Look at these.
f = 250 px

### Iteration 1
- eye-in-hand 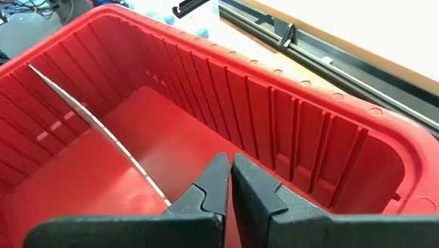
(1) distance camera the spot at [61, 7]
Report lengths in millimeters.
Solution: 510 millimetres or so.
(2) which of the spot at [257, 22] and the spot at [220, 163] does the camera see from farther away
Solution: Farther: the spot at [257, 22]
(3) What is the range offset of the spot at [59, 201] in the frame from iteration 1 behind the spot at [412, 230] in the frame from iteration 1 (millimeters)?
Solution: 300 millimetres, approximately.
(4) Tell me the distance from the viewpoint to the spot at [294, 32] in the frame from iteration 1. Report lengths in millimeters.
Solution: I'd say 589 millimetres.

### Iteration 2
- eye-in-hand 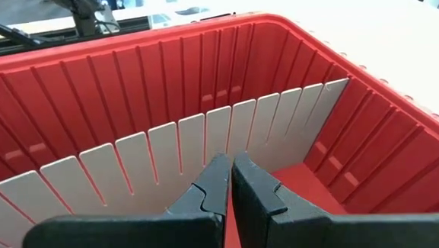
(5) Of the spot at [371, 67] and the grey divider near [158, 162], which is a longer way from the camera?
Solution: Looks like the spot at [371, 67].
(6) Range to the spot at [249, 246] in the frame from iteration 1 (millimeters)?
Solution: It's roughly 76 millimetres from the lens.

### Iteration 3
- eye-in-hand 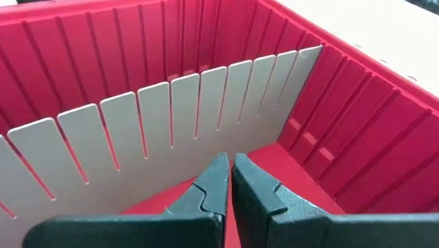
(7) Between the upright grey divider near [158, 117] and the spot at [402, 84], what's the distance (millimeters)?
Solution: Roughly 245 millimetres in a straight line.
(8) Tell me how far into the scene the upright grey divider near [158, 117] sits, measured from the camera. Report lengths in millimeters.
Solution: Its depth is about 242 millimetres.
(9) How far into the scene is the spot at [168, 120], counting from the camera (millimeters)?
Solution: 253 millimetres from the camera.

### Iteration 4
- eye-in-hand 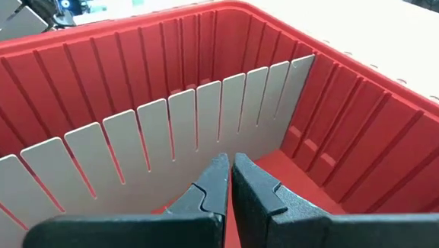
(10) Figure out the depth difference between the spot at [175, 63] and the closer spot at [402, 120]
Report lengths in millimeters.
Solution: That's about 144 millimetres.
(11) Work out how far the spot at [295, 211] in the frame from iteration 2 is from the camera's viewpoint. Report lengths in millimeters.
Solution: Its depth is about 60 millimetres.

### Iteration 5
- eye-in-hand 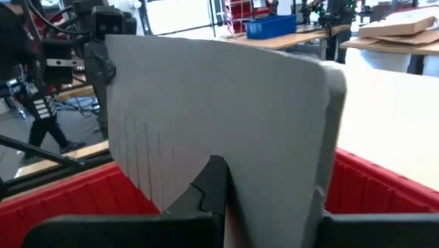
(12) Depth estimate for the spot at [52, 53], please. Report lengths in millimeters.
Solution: Somewhere near 344 millimetres.
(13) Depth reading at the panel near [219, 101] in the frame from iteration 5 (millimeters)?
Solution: 98 millimetres or so.
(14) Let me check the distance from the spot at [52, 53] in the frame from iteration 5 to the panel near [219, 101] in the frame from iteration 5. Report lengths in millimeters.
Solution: Approximately 358 millimetres.
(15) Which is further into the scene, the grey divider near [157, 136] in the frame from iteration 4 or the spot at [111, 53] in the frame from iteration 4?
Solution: The spot at [111, 53] in the frame from iteration 4 lies farther out.
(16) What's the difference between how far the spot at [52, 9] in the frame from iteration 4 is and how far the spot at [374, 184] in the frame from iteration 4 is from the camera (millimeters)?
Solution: By about 266 millimetres.
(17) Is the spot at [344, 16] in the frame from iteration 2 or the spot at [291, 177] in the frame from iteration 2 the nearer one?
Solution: The spot at [291, 177] in the frame from iteration 2, I think.
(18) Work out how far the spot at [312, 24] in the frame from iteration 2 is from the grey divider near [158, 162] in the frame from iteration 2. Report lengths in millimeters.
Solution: Around 706 millimetres, point to point.
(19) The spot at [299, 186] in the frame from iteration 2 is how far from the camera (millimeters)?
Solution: Roughly 424 millimetres from the viewpoint.
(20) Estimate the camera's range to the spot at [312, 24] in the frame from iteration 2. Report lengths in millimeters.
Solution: Roughly 774 millimetres.
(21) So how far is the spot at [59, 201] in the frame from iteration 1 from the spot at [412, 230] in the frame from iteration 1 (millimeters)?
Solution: Best guess: 402 millimetres.
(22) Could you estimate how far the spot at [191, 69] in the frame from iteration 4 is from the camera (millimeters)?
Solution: It's about 429 millimetres away.
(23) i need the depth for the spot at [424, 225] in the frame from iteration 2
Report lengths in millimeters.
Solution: 36 millimetres.
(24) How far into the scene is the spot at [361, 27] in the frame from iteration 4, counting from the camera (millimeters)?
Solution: Maybe 765 millimetres.
